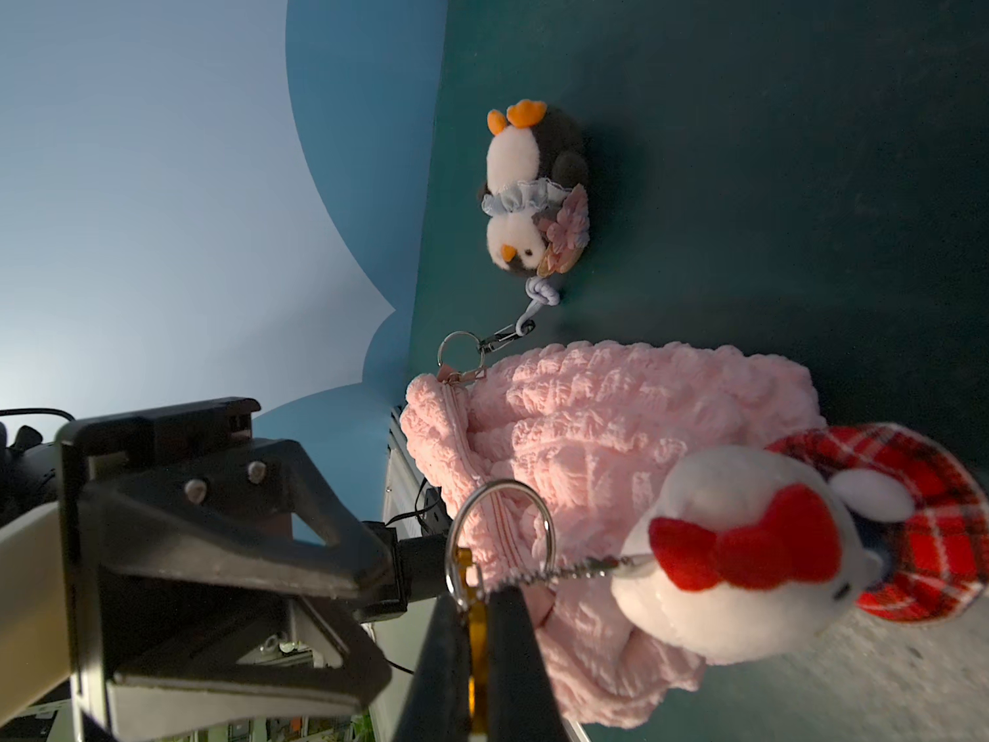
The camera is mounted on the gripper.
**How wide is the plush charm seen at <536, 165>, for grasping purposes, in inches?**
About 2.8 in, judging by the image.

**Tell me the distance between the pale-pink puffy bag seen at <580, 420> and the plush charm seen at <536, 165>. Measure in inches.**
About 6.4 in, straight-line.

